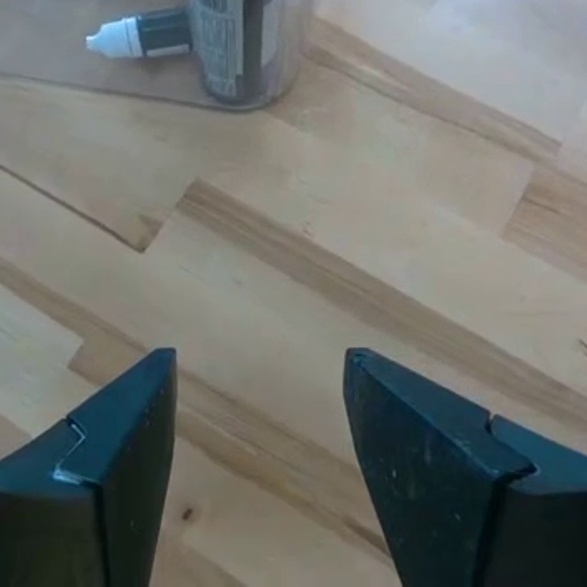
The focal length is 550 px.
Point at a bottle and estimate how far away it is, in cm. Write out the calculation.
Pixel: (253, 60)
Edge pixels: (195, 48), (281, 48)
Size in the image = 281 - 195 = 86 px
Physical size ~ 3.6 cm
Distance = focal length * physical size / size in the image = 550 * 3.6 / 86 = 23.0 cm
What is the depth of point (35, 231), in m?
0.24
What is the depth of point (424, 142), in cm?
24.7
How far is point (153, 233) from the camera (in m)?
0.24
